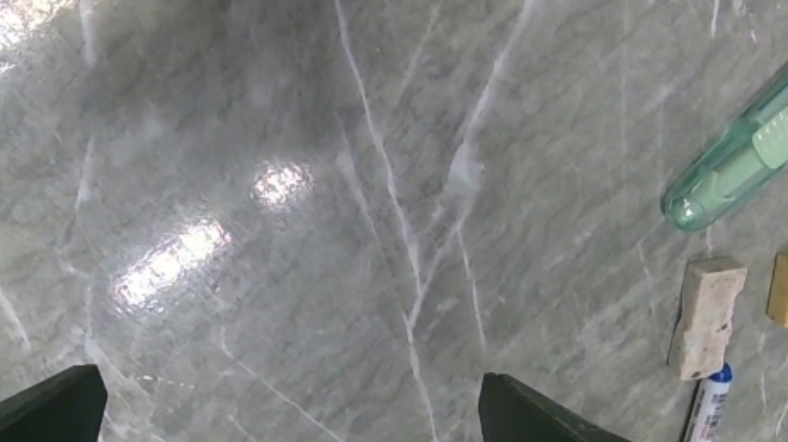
The breadth of the tan eraser block @ 713,283 is about 22 millimeters.
The longest side of the tan eraser block @ 713,283 is approximately 56 millimeters.
From the viewpoint of this photo, the tan eraser block @ 713,283 is 274 millimeters away.
